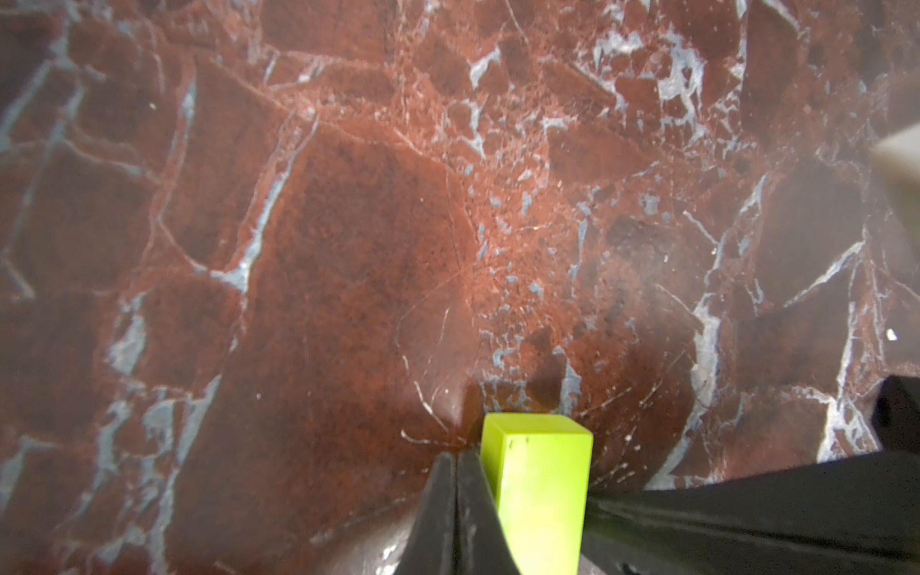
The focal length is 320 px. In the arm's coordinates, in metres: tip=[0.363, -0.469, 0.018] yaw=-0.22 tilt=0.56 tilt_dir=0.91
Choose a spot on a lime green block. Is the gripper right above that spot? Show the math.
Lime green block: at (534, 454)
Where the gripper would land: (453, 460)
Error right in the picture ≈ 0.019 m
Error up in the picture ≈ 0.006 m
Picture right, in the arm's axes = (cos(yaw), sin(yaw)) = (cos(-0.22), sin(-0.22)) = (0.976, -0.218)
Picture up, in the arm's axes = (-sin(yaw), cos(yaw)) = (0.218, 0.976)
Move = error right × picture right + error up × picture up = 0.019 × (0.976, -0.218) + 0.006 × (0.218, 0.976) = (0.020, 0.002) m
Goal = tip + move = (0.363, -0.469) + (0.020, 0.002) = (0.383, -0.467) m
Length of the move = √(0.020² + 0.002²) = 0.02010 m
Lined up (within 0.02 m)? 0.02010 ≥ 0.02, so no
